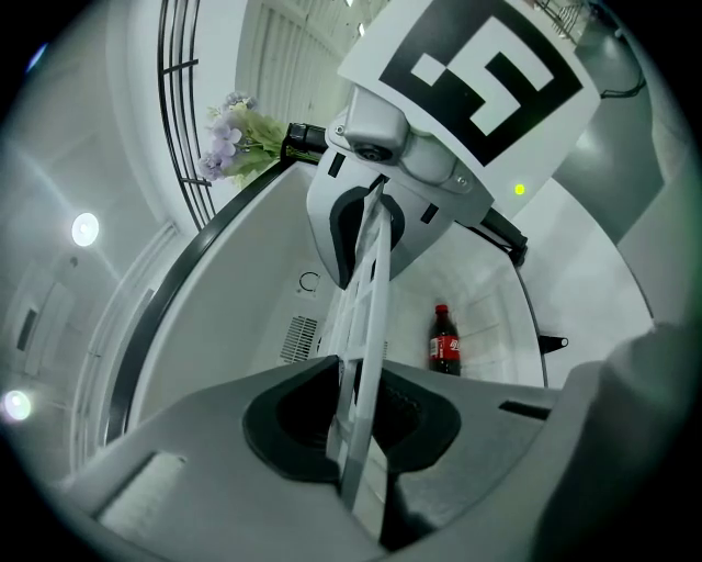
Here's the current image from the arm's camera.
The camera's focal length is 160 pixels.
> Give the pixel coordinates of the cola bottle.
(441, 341)
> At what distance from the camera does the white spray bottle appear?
I can't see the white spray bottle here.
